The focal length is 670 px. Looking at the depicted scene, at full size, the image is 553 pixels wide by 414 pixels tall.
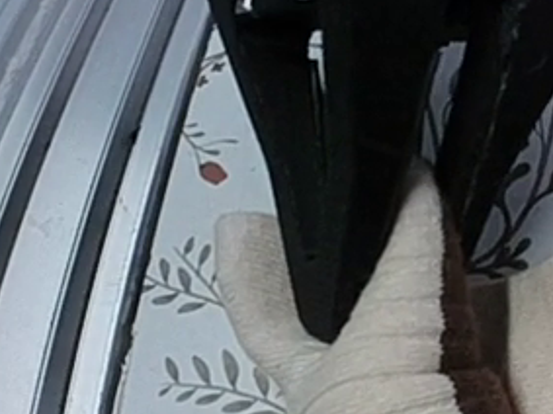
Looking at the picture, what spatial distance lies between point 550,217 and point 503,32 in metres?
0.06

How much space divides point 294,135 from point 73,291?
0.08 metres

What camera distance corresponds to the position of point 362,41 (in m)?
0.09

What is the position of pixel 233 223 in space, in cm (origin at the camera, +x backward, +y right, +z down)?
(-13.5, -0.9, 0.3)

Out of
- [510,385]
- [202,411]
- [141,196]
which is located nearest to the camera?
[510,385]

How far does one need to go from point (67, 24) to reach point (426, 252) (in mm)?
169

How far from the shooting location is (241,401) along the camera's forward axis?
0.14m

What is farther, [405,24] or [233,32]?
[233,32]

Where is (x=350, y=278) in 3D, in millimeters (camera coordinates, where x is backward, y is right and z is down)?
(-110, 12, 12)

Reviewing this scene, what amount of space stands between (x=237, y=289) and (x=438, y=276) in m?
0.04

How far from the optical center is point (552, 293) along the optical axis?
124 millimetres

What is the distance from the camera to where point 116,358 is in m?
0.15

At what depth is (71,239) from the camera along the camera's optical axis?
17.3 centimetres

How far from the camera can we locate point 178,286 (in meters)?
0.16

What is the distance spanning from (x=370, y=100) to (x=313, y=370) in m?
0.04

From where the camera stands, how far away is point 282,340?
0.12 m

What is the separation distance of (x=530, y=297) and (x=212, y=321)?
0.233ft

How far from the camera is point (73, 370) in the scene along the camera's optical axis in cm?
15.4

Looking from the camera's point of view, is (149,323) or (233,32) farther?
(149,323)

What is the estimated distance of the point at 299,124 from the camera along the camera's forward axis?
0.13 metres

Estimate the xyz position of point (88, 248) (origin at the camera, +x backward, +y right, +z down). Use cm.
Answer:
(-17.1, -4.9, 1.1)

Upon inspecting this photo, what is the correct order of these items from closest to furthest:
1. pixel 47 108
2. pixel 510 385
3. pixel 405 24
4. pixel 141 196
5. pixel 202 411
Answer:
pixel 405 24 < pixel 510 385 < pixel 202 411 < pixel 141 196 < pixel 47 108

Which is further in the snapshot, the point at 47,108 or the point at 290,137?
the point at 47,108
